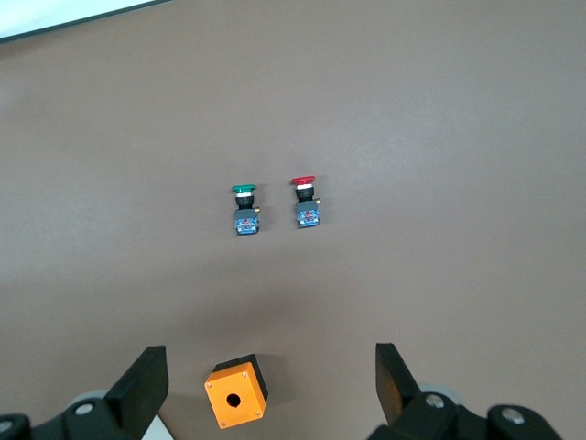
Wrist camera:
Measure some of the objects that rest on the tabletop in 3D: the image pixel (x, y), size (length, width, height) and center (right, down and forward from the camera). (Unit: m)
orange box: [236, 390]; [0.086, 0.083, 0.064]; [-0.085, 0.271, 0.574] m

